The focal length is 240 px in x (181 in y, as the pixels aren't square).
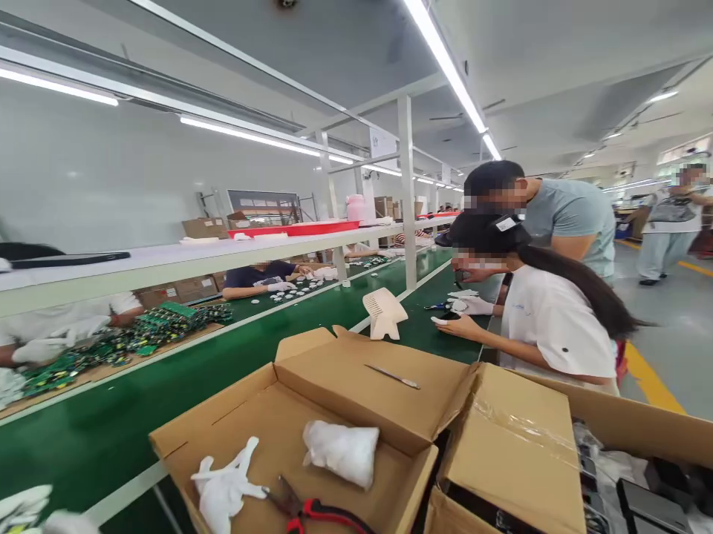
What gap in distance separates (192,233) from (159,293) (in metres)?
1.18

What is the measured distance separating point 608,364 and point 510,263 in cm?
35.9

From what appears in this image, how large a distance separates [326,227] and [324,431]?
2.047 feet

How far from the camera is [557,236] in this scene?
0.93 metres

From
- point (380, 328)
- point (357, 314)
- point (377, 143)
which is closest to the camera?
point (380, 328)

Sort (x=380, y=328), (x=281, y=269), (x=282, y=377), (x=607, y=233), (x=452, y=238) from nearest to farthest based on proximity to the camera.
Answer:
(x=282, y=377) < (x=380, y=328) < (x=452, y=238) < (x=607, y=233) < (x=281, y=269)

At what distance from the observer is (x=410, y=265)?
3.958ft

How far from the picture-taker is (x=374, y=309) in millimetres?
727

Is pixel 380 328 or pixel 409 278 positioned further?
pixel 409 278

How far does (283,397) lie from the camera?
51.7 cm

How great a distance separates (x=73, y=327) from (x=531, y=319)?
1.34 meters

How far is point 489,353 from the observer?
0.94 metres

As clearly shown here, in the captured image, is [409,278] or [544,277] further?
[409,278]

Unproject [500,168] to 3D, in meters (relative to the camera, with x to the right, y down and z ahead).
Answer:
(0.498, -0.455, 0.863)

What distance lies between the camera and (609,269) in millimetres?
1060

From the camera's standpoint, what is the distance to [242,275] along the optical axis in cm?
140.4

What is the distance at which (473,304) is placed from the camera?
905 mm

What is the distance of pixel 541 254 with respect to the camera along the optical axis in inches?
24.11

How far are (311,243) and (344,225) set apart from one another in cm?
19.6

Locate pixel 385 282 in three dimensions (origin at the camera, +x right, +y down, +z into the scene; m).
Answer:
(0.822, 0.587, 6.851)

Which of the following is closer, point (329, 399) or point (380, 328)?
point (329, 399)

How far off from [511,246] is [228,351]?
1239mm

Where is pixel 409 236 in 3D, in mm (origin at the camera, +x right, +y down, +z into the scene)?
(250, -197, 1153)
